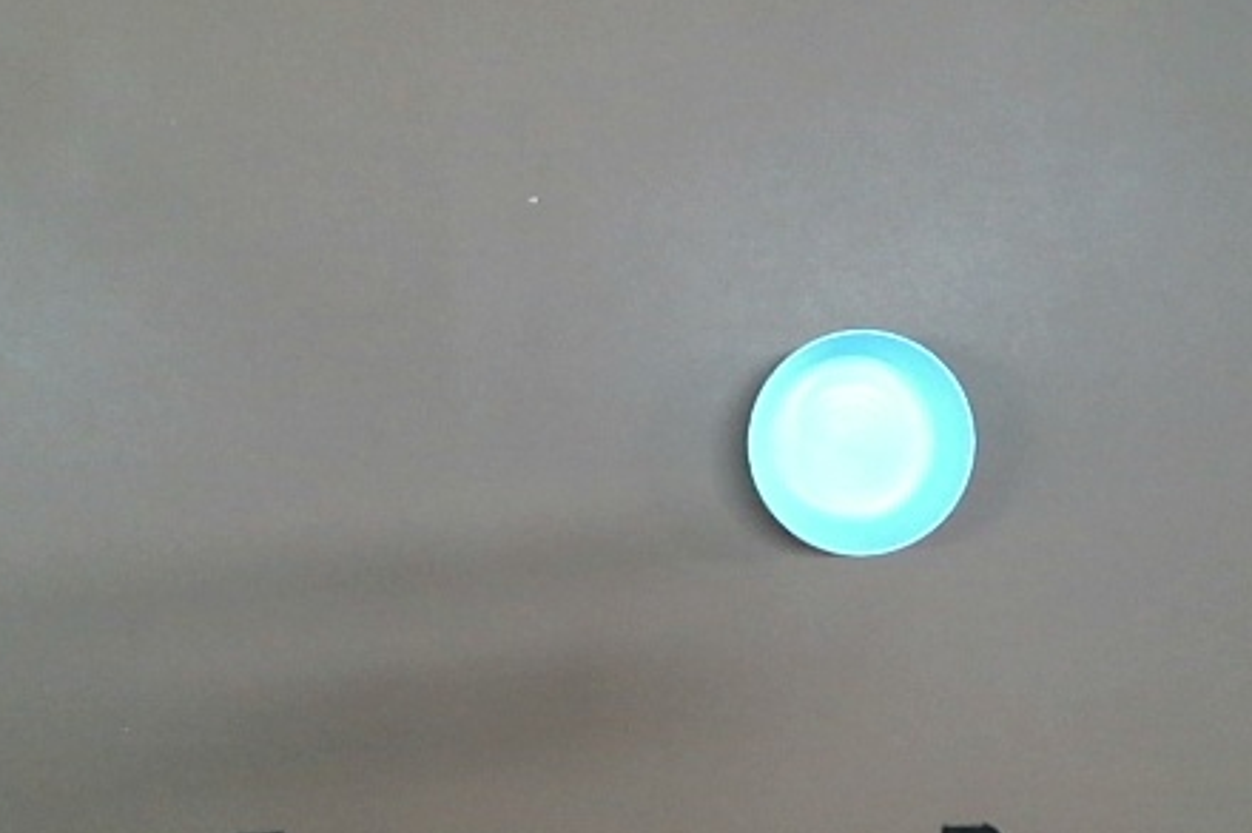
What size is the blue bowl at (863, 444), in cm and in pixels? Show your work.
Physical size ≈ 12.7 cm
Edges: (746, 443), (977, 443)
Size in the image = 977 - 746 = 231 px
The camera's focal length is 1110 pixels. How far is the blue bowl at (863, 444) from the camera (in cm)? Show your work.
Depth = focal length × physical size / size in the image = 1110 × 12.7 / 231 = 61.0 cm
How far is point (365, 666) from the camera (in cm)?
64.5
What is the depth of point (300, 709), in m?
0.648
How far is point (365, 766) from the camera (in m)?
0.649
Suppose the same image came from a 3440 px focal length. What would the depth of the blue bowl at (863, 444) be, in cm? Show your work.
Depth = focal length × physical size / size in the image = 3440 × 12.7 / 231 = 189.1 cm
